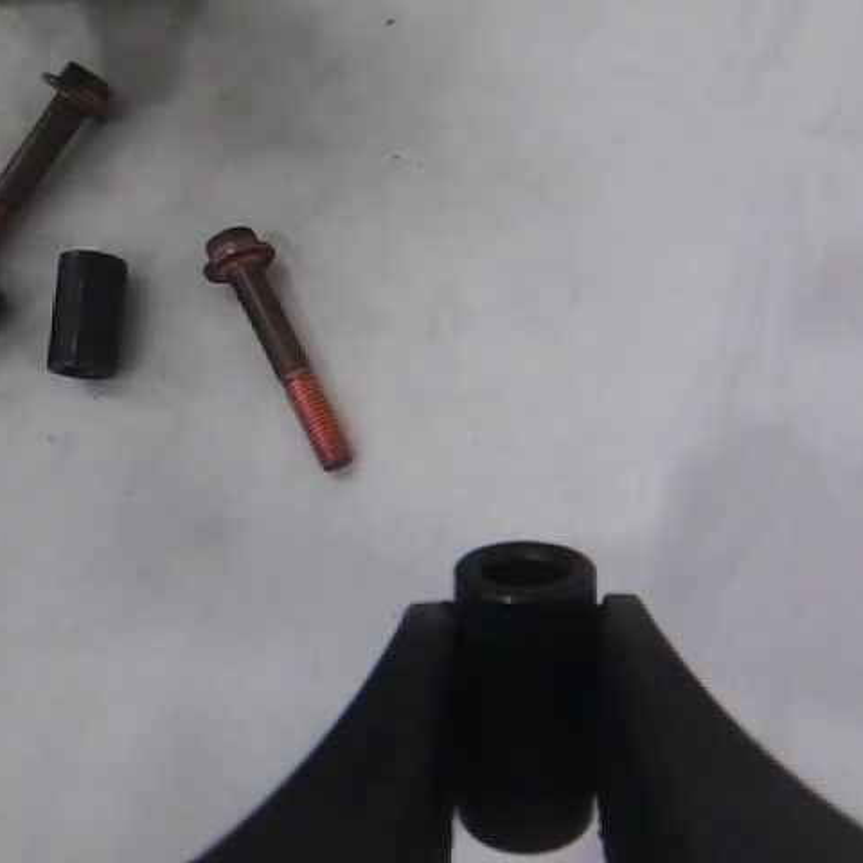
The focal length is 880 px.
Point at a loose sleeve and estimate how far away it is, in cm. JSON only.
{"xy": [88, 311], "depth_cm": 24.4}
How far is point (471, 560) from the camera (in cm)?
11.3
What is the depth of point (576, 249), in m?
0.259
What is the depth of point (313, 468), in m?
0.250
